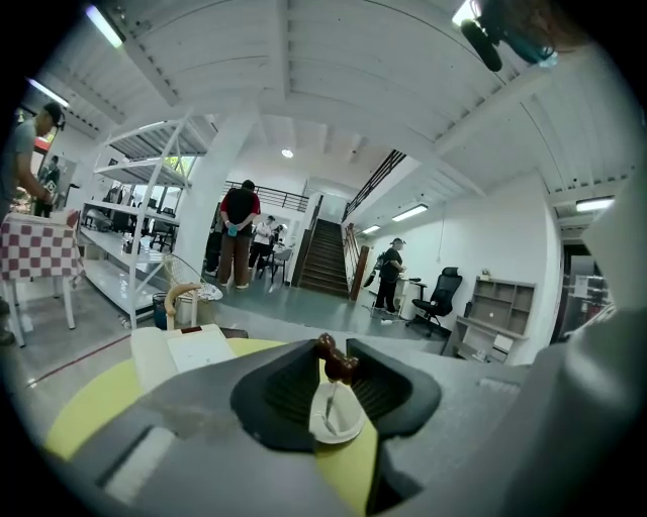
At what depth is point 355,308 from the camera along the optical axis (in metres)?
2.48

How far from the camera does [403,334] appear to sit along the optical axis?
1.70 m

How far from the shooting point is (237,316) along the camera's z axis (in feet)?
4.41

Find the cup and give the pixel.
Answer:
[336,416]

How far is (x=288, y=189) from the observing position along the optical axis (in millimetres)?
5825

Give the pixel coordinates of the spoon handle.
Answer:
(337, 360)

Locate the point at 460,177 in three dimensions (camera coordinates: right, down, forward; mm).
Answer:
(1963, -1236, 1647)

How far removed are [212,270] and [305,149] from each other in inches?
240.35

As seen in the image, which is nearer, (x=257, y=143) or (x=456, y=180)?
(x=456, y=180)

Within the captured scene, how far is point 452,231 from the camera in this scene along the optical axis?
2214 mm

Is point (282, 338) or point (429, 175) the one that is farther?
point (429, 175)

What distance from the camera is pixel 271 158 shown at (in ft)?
18.60

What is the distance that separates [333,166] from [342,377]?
23.351ft

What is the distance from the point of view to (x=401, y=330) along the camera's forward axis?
6.048 feet

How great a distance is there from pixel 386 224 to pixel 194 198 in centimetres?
467.4

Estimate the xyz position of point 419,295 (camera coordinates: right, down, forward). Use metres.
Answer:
(1.558, 0.585, 2.326)

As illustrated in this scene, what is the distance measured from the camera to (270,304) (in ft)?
5.73

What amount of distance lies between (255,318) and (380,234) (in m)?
4.63
